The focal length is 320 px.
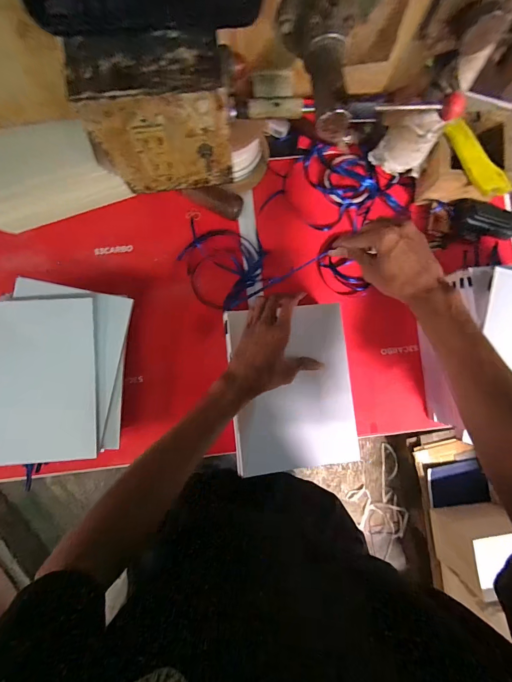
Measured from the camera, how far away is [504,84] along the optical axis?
1.249 m

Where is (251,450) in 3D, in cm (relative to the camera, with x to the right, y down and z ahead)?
(-0.6, 15.4, 44.9)

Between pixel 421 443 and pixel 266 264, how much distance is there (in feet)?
3.154

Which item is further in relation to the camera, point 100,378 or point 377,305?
point 377,305

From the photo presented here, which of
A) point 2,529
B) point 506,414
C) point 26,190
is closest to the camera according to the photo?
point 506,414

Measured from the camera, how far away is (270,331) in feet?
1.336

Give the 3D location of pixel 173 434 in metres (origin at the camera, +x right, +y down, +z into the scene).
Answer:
(-0.094, 0.107, 0.365)

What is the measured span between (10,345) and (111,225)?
0.822ft

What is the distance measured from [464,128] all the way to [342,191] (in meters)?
0.186

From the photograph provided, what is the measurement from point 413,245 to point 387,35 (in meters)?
0.207

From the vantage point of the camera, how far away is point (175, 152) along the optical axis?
31.0cm

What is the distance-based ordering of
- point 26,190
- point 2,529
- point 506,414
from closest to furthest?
point 506,414 < point 26,190 < point 2,529

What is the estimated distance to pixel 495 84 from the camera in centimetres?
126.4

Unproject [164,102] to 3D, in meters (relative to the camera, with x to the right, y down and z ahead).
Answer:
(-0.072, -0.190, 0.254)

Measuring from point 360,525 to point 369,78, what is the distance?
4.481 ft

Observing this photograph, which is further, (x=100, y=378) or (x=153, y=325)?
(x=153, y=325)

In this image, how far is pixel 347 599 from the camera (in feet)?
1.264

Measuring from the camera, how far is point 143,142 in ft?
0.960

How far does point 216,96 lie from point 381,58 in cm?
21.1

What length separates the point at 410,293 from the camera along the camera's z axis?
35.0 centimetres

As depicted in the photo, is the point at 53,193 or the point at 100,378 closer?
the point at 100,378

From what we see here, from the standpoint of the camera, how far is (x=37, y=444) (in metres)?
0.531

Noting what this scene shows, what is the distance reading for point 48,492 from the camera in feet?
4.090
